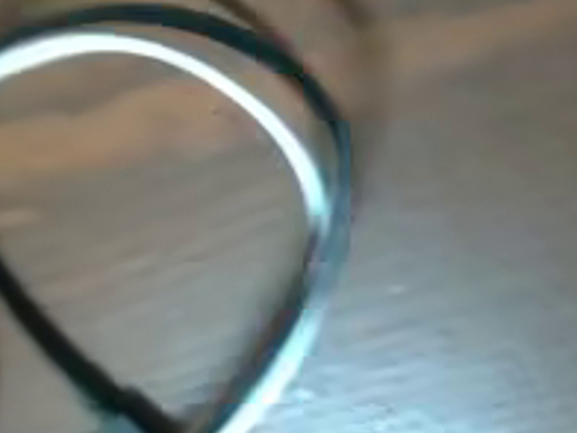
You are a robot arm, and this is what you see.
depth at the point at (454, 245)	205 millimeters
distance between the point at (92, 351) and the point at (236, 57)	77 millimeters
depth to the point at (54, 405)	229 millimeters
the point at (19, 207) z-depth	223 millimeters
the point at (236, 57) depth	208 millimeters
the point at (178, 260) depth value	218 millimeters
